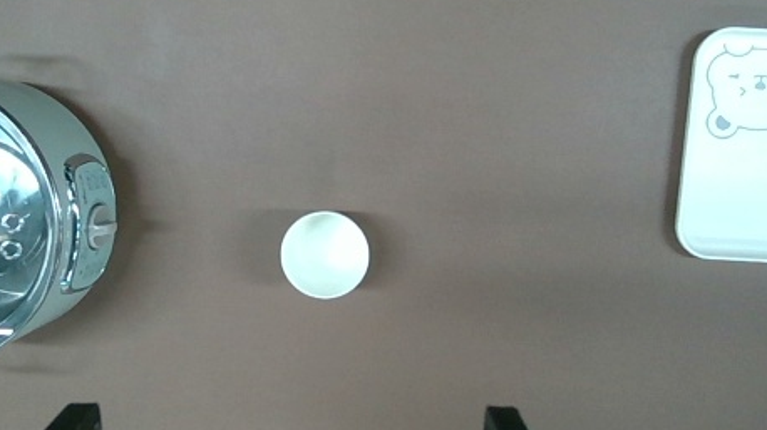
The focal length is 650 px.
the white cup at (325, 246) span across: 8 centimetres
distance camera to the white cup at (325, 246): 57 centimetres
